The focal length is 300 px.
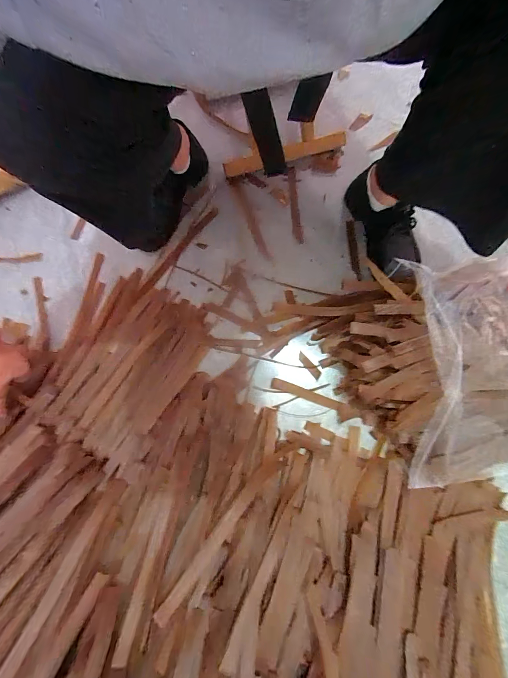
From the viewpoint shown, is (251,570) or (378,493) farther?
(378,493)

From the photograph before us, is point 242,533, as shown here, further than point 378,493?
No

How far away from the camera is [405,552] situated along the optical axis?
465mm

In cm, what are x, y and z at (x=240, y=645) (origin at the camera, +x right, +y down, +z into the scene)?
(-1.7, 39.5, 38.5)

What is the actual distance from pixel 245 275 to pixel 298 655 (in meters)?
0.588

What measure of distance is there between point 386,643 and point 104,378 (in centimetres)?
58.6

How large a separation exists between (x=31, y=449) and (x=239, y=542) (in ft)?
1.135

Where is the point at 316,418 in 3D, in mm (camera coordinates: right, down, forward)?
(114, 145, 545)

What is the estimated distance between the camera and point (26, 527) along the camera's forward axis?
0.411m

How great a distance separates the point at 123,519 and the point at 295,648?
29.0 cm

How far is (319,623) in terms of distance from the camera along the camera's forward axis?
409 mm

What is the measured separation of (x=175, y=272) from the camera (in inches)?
23.96

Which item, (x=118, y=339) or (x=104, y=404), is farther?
(x=118, y=339)

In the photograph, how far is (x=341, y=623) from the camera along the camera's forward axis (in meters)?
0.413

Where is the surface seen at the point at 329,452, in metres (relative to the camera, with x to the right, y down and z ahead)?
(0.134, 0.200, 0.528)

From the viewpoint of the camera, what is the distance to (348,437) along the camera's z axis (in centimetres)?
53.5

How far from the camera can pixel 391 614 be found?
42.8cm

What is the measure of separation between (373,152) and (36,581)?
94.8 centimetres

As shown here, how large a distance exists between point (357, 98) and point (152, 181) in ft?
1.613

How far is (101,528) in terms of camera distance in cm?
42.4

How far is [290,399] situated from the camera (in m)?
0.553
